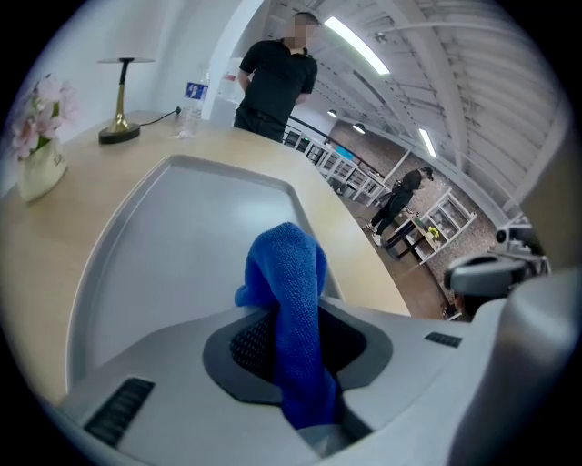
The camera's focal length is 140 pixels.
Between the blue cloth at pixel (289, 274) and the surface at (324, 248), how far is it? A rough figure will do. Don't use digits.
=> seventeen centimetres
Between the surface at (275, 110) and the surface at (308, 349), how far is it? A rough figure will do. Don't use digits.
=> one hundred six centimetres
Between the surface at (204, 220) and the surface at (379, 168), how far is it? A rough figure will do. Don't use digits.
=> five hundred ninety-two centimetres
